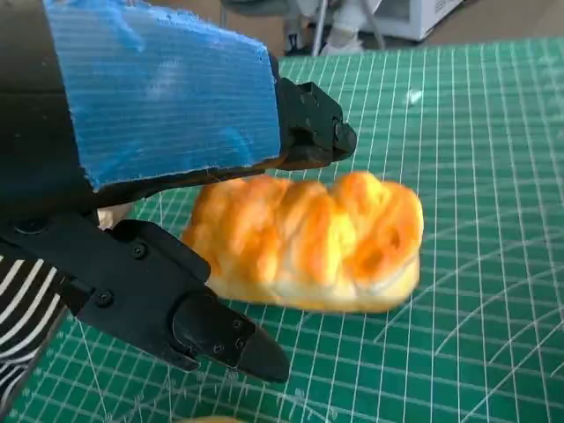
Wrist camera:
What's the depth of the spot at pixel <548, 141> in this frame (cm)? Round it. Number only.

19

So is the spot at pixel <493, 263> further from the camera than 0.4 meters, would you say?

No

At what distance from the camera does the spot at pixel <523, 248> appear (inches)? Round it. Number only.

6

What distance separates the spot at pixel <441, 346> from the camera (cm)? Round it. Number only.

14

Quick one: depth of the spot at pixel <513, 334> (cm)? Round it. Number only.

14

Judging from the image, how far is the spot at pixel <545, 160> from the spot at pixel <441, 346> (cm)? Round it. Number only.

12

